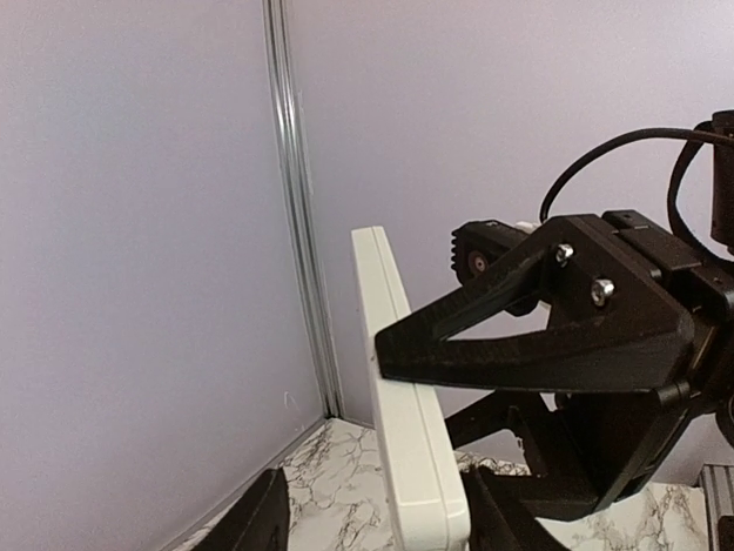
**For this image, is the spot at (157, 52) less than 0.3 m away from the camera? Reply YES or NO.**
NO

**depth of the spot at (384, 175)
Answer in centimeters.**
61.0 cm

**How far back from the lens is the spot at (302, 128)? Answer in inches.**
26.2 in

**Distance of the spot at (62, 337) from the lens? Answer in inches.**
14.8 in

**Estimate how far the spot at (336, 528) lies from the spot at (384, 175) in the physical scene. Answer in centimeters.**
53.9 cm

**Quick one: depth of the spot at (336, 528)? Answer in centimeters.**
49.6 cm

